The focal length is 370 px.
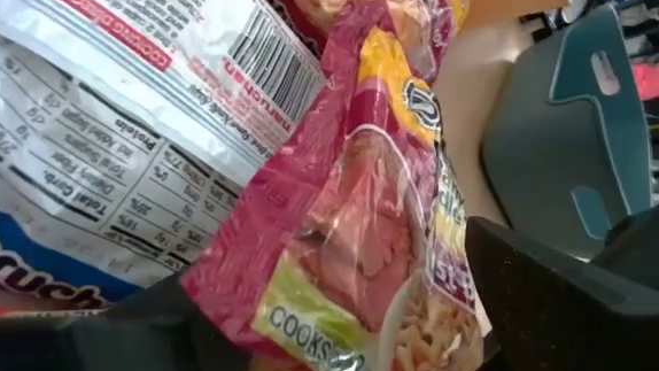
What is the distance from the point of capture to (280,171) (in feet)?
0.27

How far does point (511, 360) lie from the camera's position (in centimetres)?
8.0

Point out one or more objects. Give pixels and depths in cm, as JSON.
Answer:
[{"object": "pink packet", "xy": [356, 221], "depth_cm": 8.0}]

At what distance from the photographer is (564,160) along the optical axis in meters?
0.23

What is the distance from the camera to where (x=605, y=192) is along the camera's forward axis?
0.741 ft

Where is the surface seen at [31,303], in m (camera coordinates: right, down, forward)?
(-0.070, 0.028, 0.087)

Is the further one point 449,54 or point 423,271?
point 449,54

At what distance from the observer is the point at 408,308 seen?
87 millimetres

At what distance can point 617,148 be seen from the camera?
34.9cm

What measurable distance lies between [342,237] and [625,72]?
15.90 inches

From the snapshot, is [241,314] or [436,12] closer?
[241,314]

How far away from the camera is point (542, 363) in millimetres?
70

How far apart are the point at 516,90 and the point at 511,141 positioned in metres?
0.06

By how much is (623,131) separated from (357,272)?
1.298 ft

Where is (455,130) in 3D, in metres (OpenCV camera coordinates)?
(0.084, -0.037, 0.248)

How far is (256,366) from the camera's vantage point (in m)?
0.08
